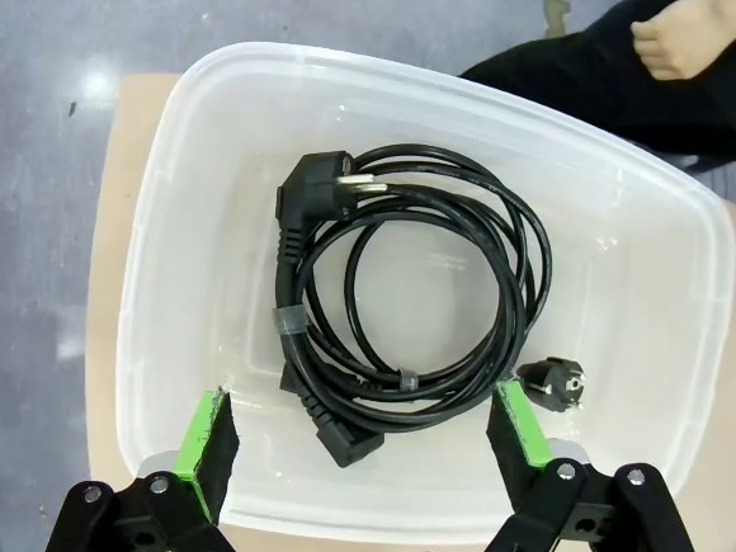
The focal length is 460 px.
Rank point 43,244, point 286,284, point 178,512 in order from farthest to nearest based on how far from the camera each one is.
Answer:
1. point 43,244
2. point 286,284
3. point 178,512

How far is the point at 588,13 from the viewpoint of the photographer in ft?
4.21

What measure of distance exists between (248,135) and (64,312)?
3.758 ft

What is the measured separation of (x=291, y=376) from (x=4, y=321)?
4.194 ft

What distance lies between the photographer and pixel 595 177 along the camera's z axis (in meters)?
0.24

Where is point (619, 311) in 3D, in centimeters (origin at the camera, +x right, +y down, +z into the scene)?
(19.0, 2.6, 31.2)

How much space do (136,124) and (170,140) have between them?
13.3 centimetres

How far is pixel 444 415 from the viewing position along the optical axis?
25.8 centimetres

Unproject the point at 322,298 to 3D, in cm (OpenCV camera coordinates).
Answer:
(-2.8, 1.4, 28.9)

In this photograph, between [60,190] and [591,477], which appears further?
[60,190]

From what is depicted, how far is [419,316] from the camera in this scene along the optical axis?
30.4 cm

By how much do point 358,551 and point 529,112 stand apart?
32.0 cm

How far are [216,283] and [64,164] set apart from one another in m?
1.14

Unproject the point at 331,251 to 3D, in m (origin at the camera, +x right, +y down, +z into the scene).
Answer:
(-0.023, -0.015, 0.288)

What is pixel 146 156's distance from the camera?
27.6 cm

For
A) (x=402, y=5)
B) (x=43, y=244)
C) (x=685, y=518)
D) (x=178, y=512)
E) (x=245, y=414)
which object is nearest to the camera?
(x=178, y=512)

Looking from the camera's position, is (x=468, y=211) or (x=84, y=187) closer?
(x=468, y=211)

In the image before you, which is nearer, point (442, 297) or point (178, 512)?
point (178, 512)

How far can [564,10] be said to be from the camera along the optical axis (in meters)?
1.27

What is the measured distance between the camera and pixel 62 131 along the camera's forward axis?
105.8 centimetres

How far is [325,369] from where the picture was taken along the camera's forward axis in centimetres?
25.4

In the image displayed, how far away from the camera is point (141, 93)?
0.27 meters

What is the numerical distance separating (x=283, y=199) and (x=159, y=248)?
0.08 meters
